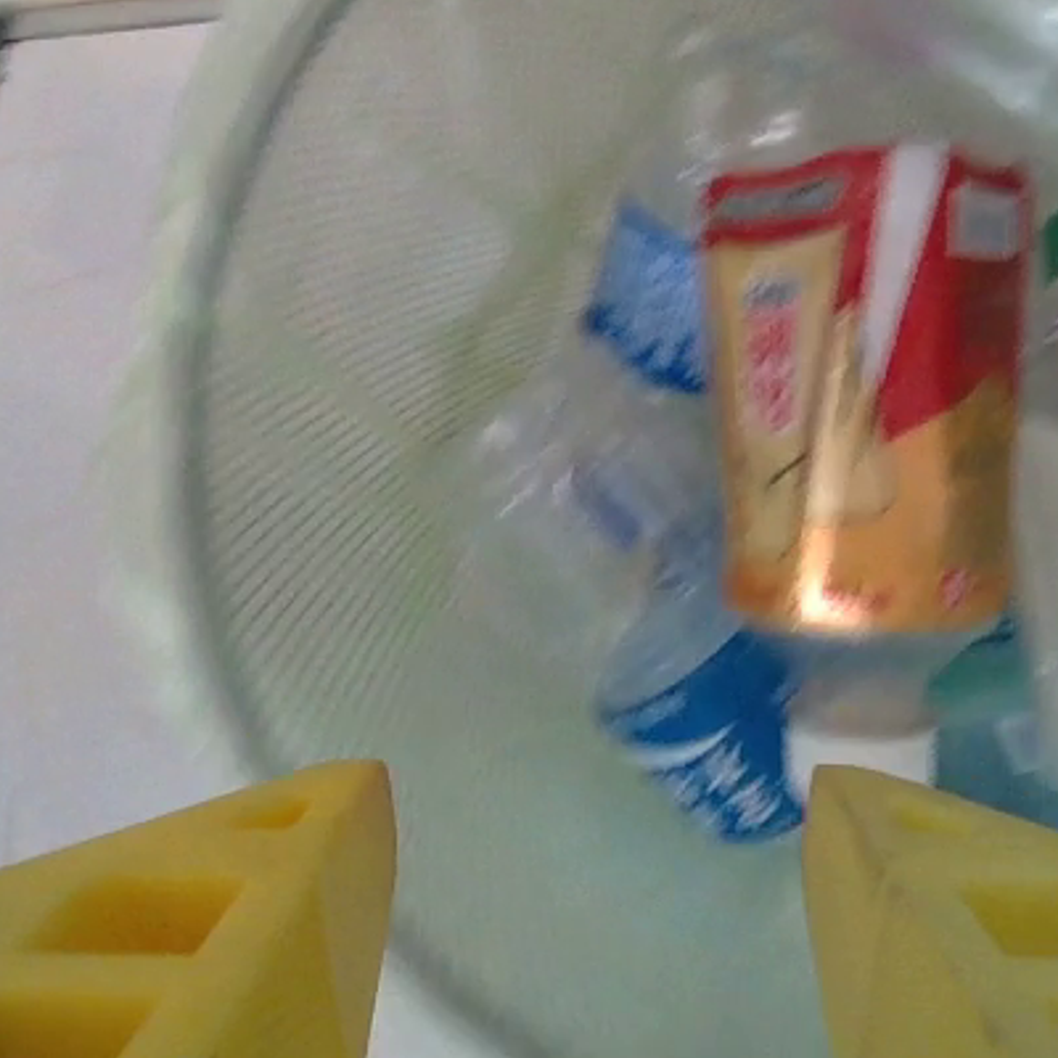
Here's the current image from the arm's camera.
<question>For a two-finger grasp, how wide is the red-and-gold labelled bottle? Measure in millimeters.</question>
<answer>Roughly 58 mm.</answer>
<question>Depth of the red-and-gold labelled bottle from the viewer? Measure in millimeters.</question>
<answer>Roughly 191 mm.</answer>
